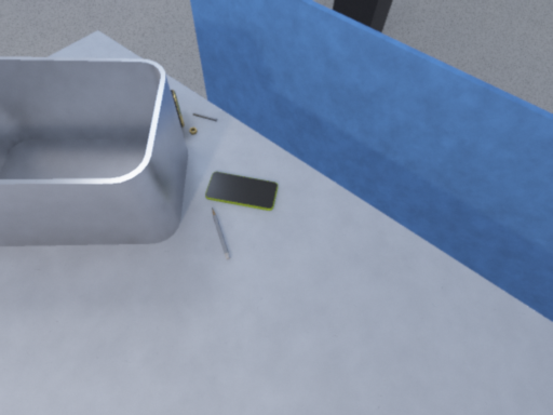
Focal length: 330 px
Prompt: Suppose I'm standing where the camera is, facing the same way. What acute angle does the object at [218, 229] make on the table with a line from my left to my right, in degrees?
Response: 69 deg

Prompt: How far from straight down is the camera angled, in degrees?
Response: 30 deg

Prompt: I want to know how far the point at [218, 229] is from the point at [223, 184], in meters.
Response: 0.11 metres

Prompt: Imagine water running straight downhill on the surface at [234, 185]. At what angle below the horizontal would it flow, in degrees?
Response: 0 deg

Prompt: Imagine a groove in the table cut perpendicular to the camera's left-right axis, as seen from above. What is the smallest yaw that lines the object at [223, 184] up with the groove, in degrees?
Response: 84 deg

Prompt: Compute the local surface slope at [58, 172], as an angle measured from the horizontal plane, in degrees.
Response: 0 deg

